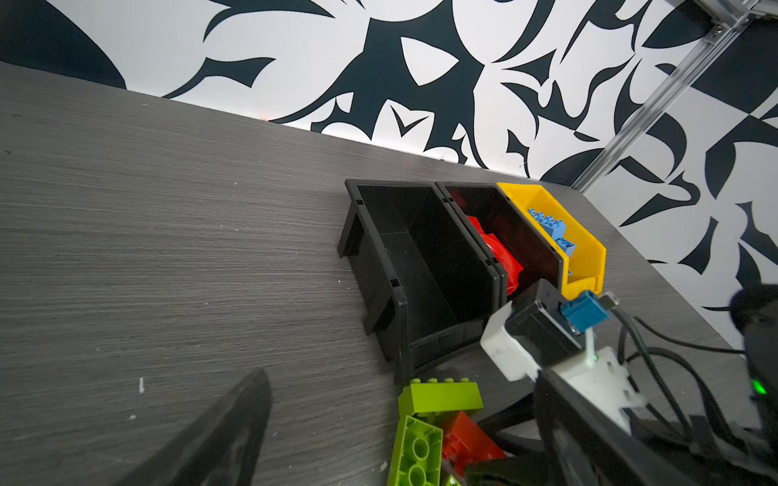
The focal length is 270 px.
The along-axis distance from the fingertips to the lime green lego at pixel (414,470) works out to forty millimetres.
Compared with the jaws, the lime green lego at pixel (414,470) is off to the right.
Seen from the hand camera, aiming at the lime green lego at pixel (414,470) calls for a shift down.
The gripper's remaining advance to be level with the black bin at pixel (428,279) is two hundred eighteen millimetres.
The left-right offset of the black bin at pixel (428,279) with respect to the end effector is forty millimetres to the right.
